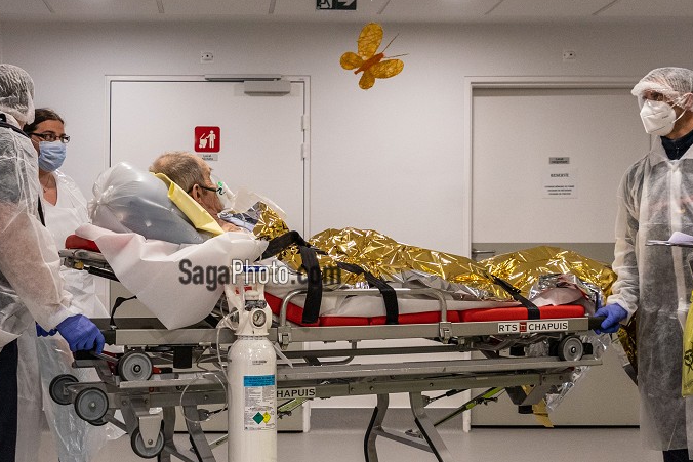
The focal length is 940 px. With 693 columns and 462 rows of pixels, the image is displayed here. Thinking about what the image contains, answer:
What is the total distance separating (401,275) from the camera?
2.67 m

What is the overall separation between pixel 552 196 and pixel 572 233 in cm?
25

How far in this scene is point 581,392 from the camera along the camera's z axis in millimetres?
5585

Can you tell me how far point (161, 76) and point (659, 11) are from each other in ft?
9.18

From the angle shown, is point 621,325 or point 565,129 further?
point 565,129

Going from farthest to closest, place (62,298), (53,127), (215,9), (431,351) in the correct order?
(215,9) → (53,127) → (431,351) → (62,298)

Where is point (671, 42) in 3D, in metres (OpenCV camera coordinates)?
(1.88, -1.09, 5.76)

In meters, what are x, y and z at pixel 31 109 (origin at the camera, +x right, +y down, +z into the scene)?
(-0.86, -0.33, 2.53)

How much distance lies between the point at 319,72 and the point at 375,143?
53 cm

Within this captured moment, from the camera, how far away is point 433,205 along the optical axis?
5.63m

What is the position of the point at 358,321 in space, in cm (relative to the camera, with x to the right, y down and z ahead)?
(3, 24, 255)

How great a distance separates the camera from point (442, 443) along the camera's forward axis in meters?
2.94

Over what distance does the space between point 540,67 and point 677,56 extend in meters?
0.79

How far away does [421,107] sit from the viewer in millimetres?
5632

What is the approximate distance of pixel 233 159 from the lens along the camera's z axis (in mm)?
5507

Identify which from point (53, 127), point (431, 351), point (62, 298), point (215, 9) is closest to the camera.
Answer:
point (62, 298)

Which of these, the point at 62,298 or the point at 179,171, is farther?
the point at 179,171

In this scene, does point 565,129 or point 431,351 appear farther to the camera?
point 565,129

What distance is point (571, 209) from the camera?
572cm

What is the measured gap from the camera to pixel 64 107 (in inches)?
211

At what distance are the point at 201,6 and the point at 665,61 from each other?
108 inches

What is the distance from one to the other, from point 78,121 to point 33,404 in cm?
317

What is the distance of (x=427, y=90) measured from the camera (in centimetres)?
564
